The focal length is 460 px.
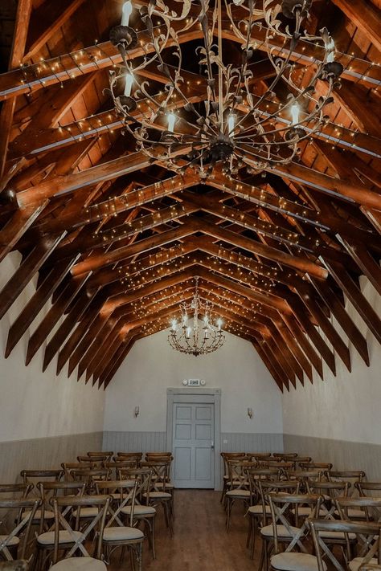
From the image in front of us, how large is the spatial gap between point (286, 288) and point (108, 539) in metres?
6.01

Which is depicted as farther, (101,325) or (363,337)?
(101,325)

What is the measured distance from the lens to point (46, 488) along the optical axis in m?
4.62

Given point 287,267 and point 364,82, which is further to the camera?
point 287,267

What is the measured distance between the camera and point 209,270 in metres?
10.1

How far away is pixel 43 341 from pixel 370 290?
5.14 m

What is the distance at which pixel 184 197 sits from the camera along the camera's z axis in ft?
23.3

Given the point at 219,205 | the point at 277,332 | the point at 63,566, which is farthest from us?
the point at 277,332

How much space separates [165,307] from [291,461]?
4.66m

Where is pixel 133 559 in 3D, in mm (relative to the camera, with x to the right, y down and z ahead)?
(-685, 3315, 5512)

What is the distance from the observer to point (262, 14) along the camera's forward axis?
2916 millimetres

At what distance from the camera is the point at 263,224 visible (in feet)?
22.0

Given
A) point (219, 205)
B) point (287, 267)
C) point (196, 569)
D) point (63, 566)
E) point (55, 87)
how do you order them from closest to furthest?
point (63, 566) → point (55, 87) → point (196, 569) → point (219, 205) → point (287, 267)

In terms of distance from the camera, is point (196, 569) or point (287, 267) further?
point (287, 267)

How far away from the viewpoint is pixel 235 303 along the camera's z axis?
1080 cm

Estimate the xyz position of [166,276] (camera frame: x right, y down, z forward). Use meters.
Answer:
(-0.54, -0.20, 10.29)

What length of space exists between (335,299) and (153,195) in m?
3.41

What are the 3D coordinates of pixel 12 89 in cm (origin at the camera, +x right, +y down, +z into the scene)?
(-138, -152, 353)

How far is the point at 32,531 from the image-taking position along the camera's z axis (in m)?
6.42

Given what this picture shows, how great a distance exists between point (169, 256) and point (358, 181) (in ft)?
13.9

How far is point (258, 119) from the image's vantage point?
320 cm

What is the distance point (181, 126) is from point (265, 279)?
4.56 meters

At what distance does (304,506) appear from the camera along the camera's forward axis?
7801 millimetres
